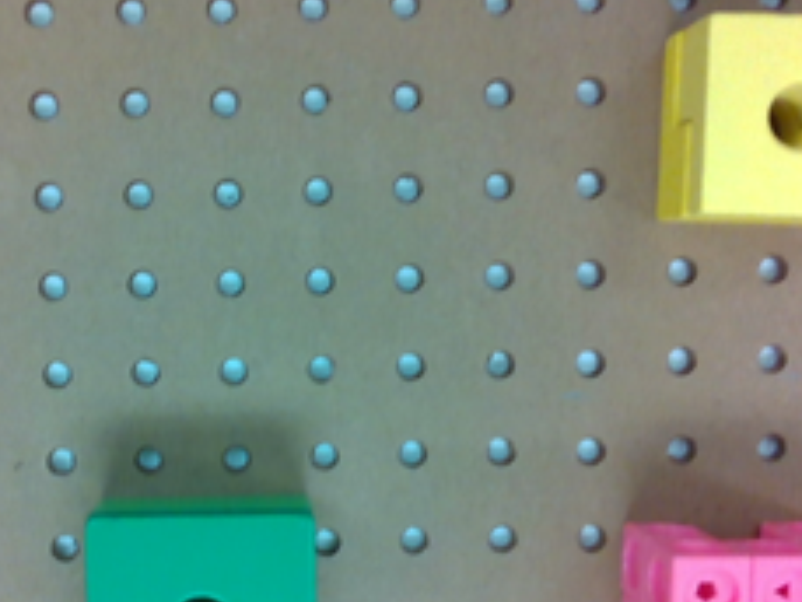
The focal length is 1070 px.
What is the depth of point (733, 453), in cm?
30.7
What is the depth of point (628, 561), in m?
0.30
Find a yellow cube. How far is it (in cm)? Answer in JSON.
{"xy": [740, 138], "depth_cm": 27.1}
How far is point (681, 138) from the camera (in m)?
0.29
